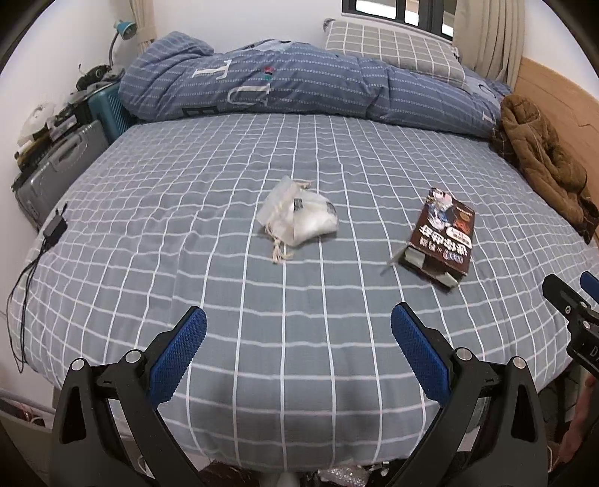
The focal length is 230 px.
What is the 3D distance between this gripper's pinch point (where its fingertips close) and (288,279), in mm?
149

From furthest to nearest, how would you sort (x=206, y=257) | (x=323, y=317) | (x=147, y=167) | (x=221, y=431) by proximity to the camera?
(x=147, y=167) > (x=206, y=257) > (x=323, y=317) > (x=221, y=431)

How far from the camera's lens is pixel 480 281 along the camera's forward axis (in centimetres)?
26.5

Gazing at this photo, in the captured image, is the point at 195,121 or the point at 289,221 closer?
the point at 289,221

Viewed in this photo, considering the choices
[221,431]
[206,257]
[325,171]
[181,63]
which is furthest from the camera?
[181,63]

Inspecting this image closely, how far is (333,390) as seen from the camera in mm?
187

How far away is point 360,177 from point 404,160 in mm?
177

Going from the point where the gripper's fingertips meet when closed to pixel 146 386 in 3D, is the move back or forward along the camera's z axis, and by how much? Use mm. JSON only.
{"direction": "back", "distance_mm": 77}

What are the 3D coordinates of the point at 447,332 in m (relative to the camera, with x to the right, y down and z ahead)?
(0.177, 0.102, 0.217)

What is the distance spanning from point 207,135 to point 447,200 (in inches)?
25.21

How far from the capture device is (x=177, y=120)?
2.364 ft

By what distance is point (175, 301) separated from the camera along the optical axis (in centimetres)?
24.3

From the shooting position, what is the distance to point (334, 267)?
29.0 cm

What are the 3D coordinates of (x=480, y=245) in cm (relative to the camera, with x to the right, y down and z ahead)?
(32.2, -0.1, 31.2)

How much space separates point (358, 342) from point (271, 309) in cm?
10.2

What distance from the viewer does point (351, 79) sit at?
0.571 m

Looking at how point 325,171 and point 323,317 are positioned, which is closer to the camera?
point 323,317

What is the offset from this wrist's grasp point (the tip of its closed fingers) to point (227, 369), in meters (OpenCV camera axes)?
(-0.069, 0.088, 0.068)

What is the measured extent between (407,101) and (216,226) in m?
0.724

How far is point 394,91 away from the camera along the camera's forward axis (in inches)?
23.16

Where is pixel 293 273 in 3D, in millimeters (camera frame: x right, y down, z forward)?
(-5, 33, 285)

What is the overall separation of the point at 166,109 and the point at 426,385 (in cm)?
102.4

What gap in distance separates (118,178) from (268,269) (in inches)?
20.10

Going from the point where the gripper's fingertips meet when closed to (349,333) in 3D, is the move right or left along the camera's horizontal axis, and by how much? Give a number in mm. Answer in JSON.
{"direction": "right", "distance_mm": 56}

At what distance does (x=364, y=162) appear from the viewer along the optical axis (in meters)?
0.471

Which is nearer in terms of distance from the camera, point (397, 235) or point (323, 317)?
point (323, 317)

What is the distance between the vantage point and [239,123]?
0.646 m
